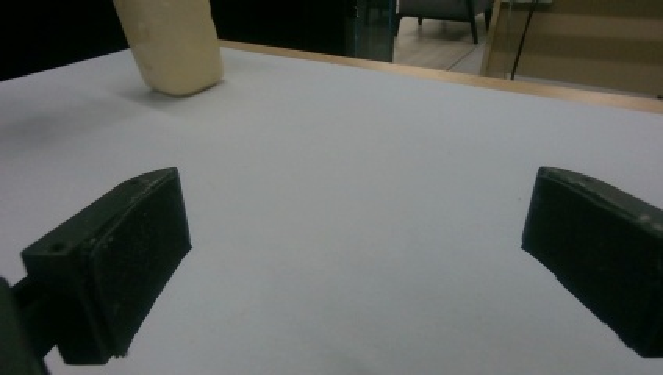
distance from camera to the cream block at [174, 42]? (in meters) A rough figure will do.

Close to 0.37 m.

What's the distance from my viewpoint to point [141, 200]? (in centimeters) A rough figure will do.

7 cm or so.

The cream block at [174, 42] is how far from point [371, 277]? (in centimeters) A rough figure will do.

Roughly 34 cm in a straight line.

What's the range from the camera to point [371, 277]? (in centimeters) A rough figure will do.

18 cm, roughly.

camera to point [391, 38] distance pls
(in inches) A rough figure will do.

Depth: 81 in.

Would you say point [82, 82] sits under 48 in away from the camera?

yes

